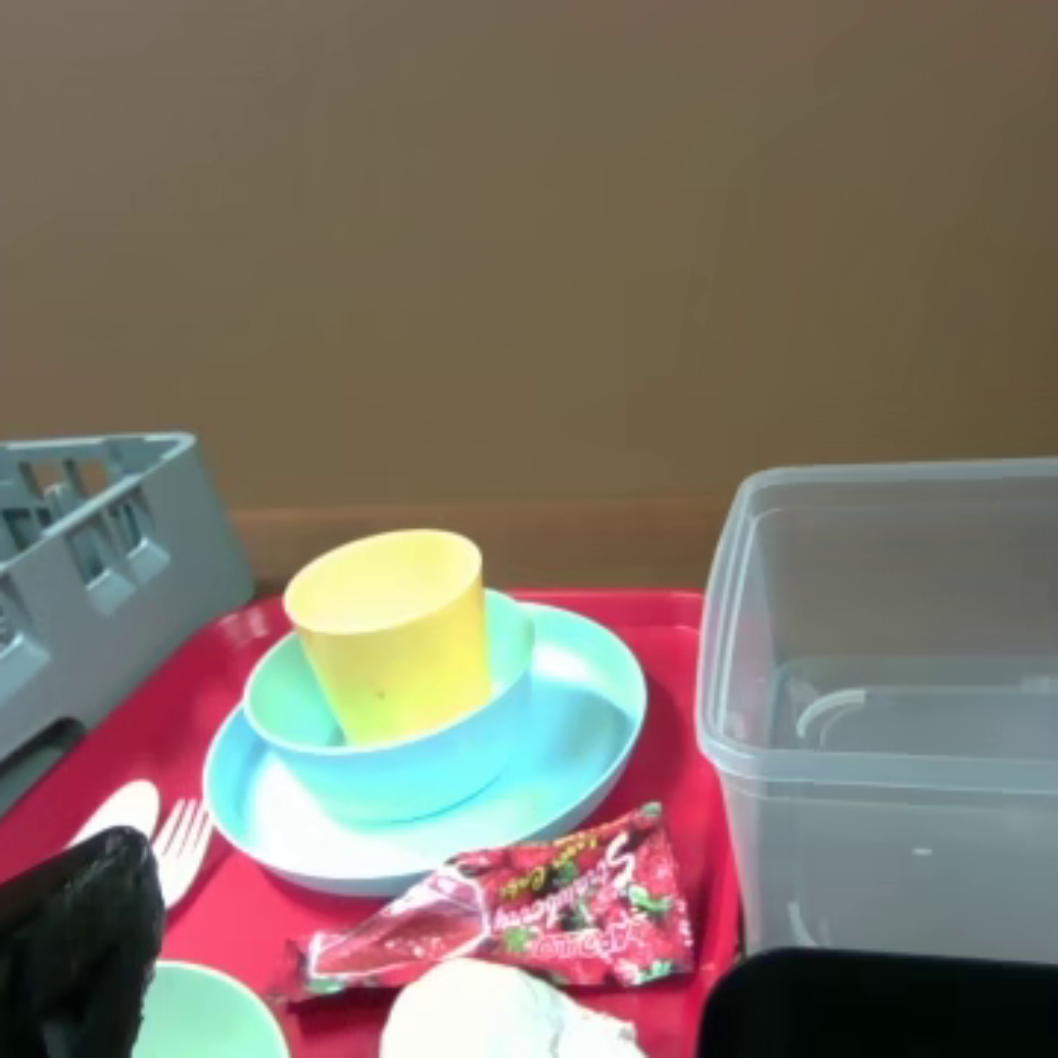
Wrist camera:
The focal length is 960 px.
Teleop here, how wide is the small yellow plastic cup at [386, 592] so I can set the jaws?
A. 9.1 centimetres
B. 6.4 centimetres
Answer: B
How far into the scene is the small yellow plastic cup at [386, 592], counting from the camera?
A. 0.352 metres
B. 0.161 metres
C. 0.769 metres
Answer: A
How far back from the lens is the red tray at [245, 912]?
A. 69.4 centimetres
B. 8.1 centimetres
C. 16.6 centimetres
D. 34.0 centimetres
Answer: D
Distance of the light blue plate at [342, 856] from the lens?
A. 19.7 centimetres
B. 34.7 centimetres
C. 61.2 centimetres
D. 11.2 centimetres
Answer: B
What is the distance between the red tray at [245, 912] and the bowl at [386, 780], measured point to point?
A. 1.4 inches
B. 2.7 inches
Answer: B
